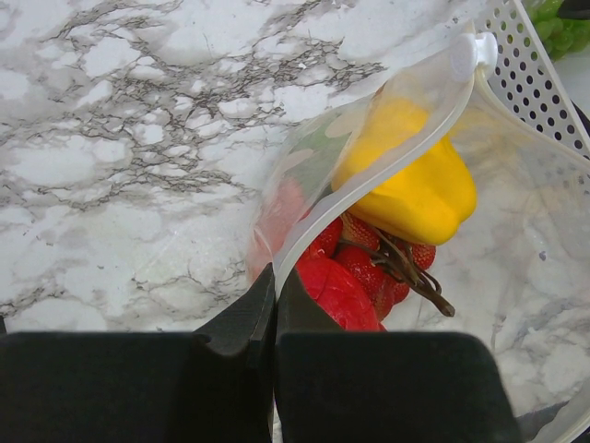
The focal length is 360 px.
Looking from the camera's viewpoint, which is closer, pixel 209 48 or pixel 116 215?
pixel 116 215

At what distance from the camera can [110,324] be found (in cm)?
33.5

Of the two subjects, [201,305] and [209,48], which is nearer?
[201,305]

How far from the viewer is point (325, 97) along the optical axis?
38.1 centimetres

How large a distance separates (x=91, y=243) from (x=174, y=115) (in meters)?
0.15

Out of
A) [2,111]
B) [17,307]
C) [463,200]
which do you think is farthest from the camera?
[2,111]

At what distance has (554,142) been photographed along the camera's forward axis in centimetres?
32.2

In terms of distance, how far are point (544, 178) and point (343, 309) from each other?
306 millimetres

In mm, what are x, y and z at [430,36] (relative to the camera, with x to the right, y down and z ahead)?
(148, -212, 400)

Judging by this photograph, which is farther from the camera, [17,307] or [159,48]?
[159,48]

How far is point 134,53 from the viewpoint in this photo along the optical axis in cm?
37.6

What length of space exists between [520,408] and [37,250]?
1.603 ft

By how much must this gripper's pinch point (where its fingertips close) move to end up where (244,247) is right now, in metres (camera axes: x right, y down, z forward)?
(-0.045, 0.002, 0.204)

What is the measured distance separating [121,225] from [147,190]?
0.04m

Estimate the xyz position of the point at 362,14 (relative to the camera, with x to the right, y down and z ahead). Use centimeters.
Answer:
(7.2, -23.6, 39.9)

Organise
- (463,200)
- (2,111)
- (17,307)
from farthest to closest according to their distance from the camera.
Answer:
(2,111)
(17,307)
(463,200)

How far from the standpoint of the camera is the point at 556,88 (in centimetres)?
31.2

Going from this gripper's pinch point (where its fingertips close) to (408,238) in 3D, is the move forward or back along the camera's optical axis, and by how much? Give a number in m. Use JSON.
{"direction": "forward", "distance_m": 0.070}

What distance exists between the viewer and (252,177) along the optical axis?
0.36 metres

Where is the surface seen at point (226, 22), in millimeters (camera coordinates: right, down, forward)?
(-78, -220, 388)

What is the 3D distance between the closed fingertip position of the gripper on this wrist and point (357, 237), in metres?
0.10

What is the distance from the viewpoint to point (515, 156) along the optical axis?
1.239ft

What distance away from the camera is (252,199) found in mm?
360

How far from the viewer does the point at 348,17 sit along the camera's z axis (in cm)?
39.8

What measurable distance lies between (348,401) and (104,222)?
1.222 feet

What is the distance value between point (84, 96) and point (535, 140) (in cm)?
45.7

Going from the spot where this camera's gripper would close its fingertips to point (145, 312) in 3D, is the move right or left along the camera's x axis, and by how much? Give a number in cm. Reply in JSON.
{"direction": "left", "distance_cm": 13.7}
